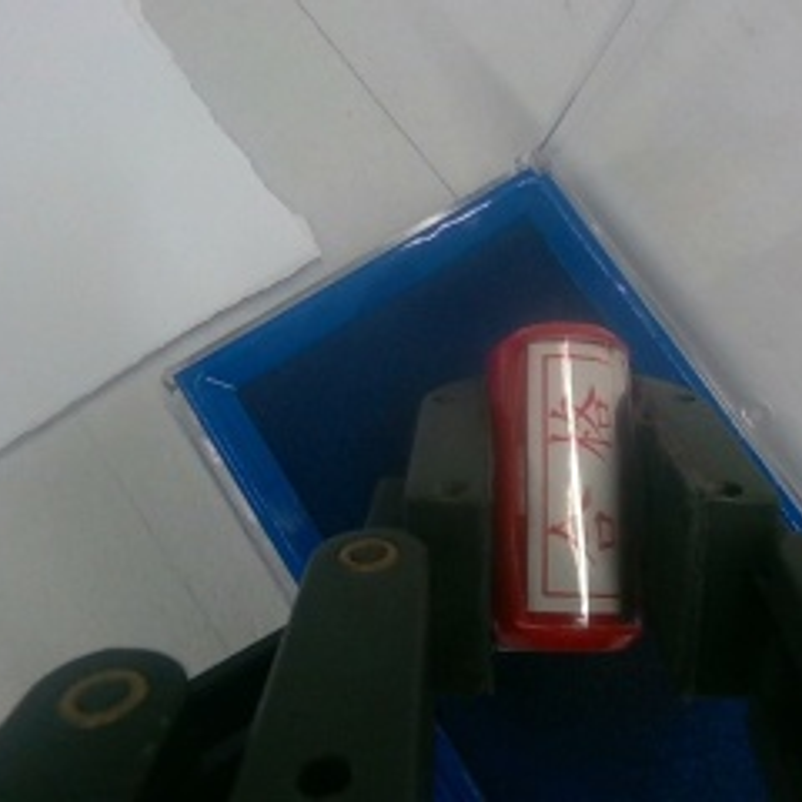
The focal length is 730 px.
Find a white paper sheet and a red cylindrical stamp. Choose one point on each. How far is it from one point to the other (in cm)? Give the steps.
White paper sheet: at (35, 215), depth ≈ 15.5 cm
Red cylindrical stamp: at (559, 375), depth ≈ 9.4 cm
Difference across the image ≈ 11.3 cm
Depth difference = 15.5 − 9.4 = 6.1 cm
Total distance = √(difference across the image² + depth difference²) = √(11.3² + 6.1²) = 12.8 cm
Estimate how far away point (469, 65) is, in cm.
17.2
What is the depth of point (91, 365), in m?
0.147
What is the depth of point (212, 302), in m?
0.152
